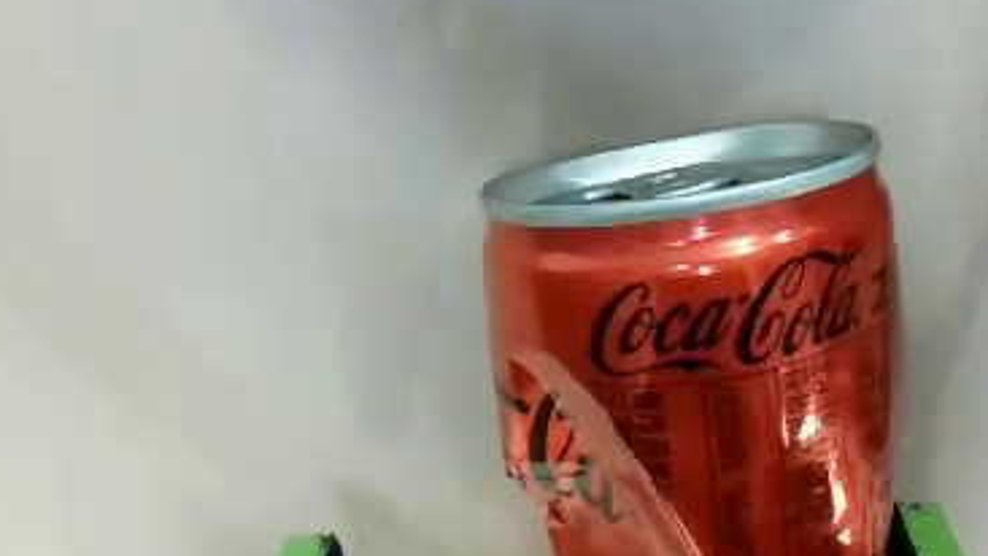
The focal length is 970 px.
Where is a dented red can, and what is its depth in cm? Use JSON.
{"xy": [700, 435], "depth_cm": 10.7}
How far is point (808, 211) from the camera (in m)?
0.10
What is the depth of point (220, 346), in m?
0.16
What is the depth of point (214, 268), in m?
0.15
